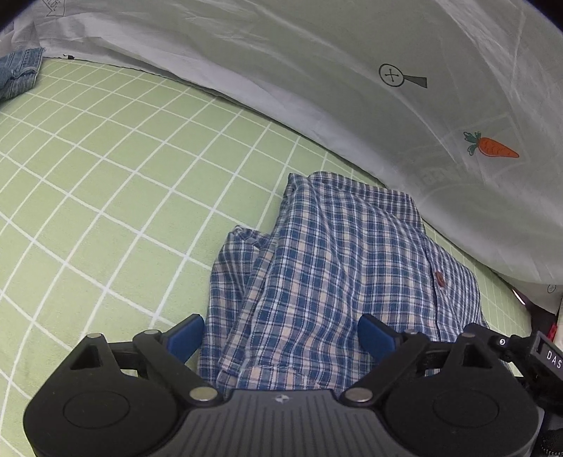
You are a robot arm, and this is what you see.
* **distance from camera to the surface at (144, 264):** 0.16 metres
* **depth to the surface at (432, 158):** 0.26 metres
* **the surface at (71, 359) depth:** 0.06 metres
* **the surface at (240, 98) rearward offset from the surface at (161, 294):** 0.11 metres
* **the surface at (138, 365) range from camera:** 0.08 metres
